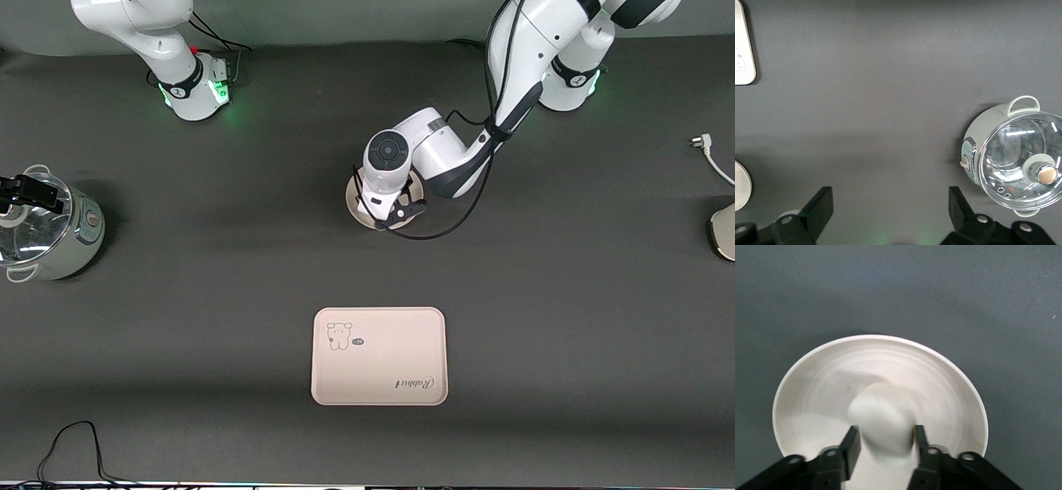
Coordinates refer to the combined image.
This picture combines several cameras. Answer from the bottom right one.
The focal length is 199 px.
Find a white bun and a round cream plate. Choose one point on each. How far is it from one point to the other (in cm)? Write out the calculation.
White bun: pixel (881, 416), depth ≈ 16.6 cm
Round cream plate: pixel (816, 382), depth ≈ 18.1 cm
Gap across the image ≈ 6.7 cm
Depth gap = 18.1 - 16.6 = 1.5 cm
Distance = sqrt(gap across the image^2 + depth gap^2) = sqrt(6.7^2 + 1.5^2) = 6.9 cm
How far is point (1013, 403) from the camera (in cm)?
19.3
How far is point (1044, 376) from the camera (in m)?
0.182
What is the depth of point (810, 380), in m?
0.179
